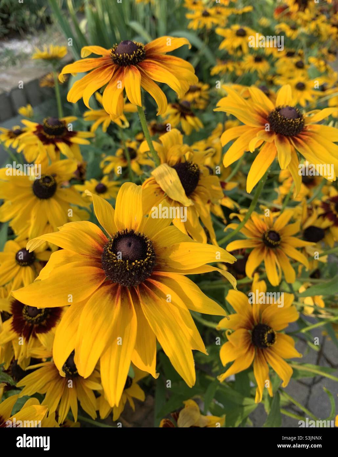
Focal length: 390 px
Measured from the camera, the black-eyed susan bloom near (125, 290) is 17.4 centimeters away.
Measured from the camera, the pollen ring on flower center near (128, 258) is 16.9 centimeters away.
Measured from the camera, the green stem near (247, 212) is 24.4 centimeters away.
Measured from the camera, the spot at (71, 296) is 16.5 centimeters away.
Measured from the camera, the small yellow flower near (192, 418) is 24.1 centimeters away.
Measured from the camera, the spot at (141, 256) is 17.3 centimeters away.
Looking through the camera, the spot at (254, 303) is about 25.8 centimeters away.
